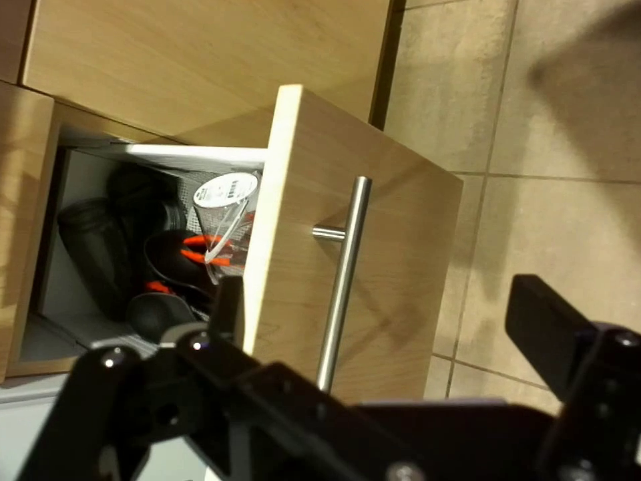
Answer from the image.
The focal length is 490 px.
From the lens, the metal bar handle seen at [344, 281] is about 32.0 cm away.
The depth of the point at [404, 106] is 111.0 cm.
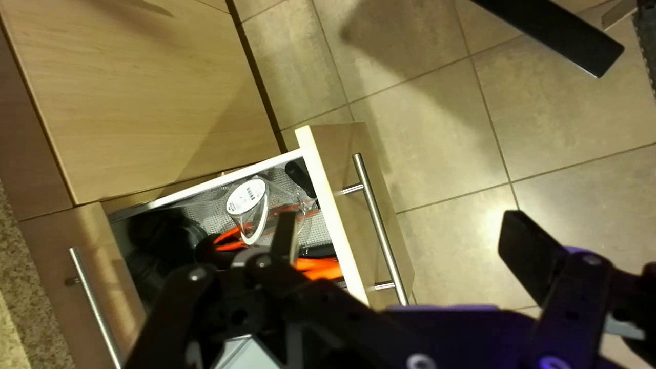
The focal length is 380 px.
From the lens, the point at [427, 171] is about 115.5 cm away.
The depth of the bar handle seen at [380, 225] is 45.6 cm.
